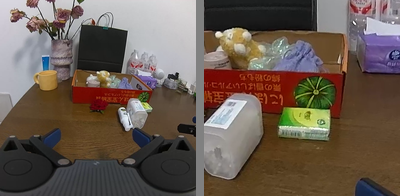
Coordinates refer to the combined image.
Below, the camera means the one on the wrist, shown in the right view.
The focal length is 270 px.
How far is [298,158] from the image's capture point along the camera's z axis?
12.62 inches

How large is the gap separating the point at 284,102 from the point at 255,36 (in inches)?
9.90

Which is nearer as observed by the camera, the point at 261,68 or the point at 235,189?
the point at 235,189

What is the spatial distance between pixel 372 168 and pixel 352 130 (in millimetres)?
79

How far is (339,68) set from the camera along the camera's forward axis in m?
0.57

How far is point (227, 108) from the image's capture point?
0.29 m

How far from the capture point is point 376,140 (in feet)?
1.16

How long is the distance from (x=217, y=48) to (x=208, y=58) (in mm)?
72

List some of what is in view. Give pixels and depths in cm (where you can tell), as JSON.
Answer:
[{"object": "green packet", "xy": [304, 128], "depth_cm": 34.4}, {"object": "orange cardboard box", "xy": [245, 91]}, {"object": "purple tissue pack", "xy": [392, 59], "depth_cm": 54.0}, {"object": "purple pouch", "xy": [300, 59], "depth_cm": 49.6}]

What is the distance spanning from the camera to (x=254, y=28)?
0.60m

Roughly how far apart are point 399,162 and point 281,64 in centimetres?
27.3

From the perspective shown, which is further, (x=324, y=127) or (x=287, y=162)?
(x=324, y=127)

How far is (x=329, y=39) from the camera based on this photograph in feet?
1.87

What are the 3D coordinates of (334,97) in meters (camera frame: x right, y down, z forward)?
(0.046, -0.001, 0.381)

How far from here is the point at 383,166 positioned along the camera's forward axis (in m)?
0.31

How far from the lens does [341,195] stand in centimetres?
26.7

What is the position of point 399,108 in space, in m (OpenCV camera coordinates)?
(0.162, 0.015, 0.432)

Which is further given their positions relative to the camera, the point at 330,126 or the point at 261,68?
the point at 261,68
